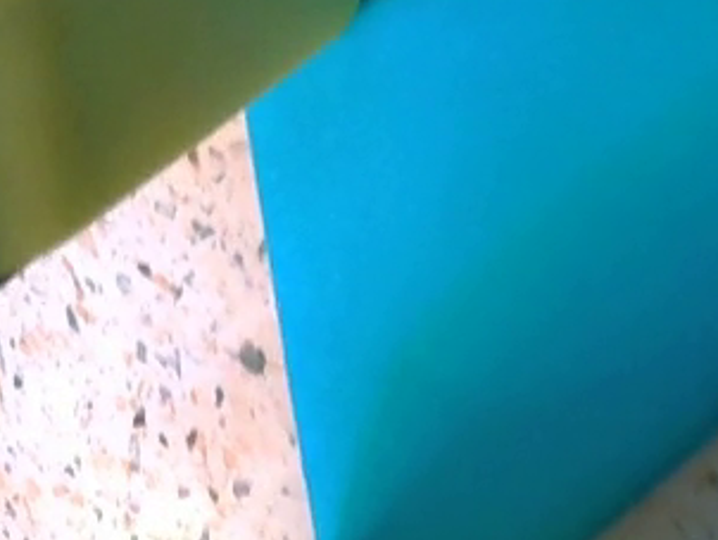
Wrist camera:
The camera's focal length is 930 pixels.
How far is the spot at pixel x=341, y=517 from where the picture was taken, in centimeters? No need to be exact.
Roughly 9cm
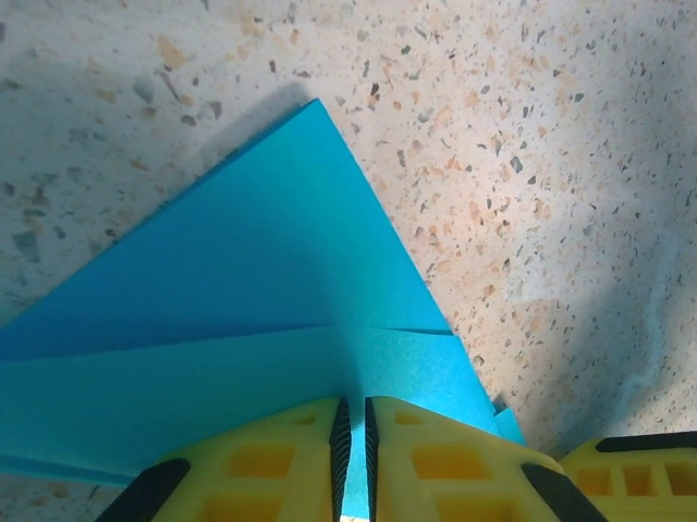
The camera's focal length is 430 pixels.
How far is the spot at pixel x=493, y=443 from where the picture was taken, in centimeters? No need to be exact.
Roughly 7cm
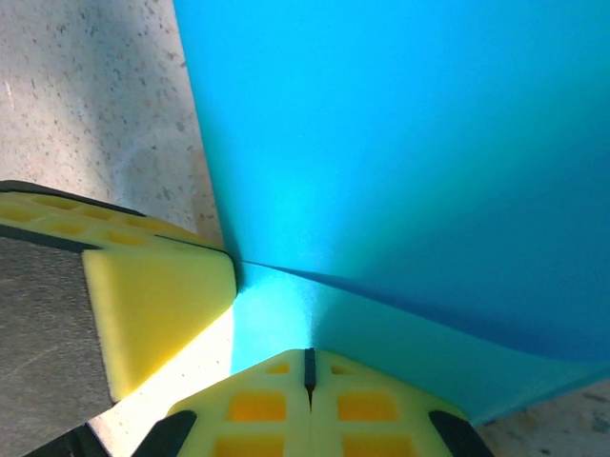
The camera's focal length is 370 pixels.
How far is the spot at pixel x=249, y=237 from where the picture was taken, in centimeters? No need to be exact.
Roughly 10cm
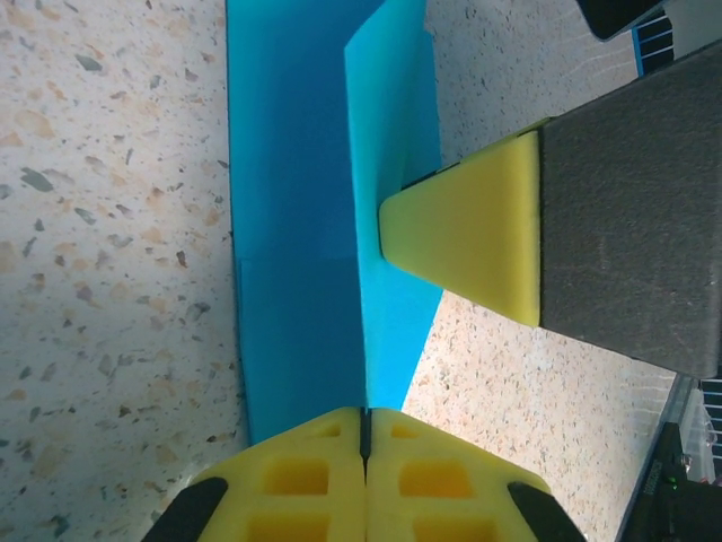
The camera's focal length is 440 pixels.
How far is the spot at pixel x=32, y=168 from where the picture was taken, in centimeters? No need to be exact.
Roughly 8cm
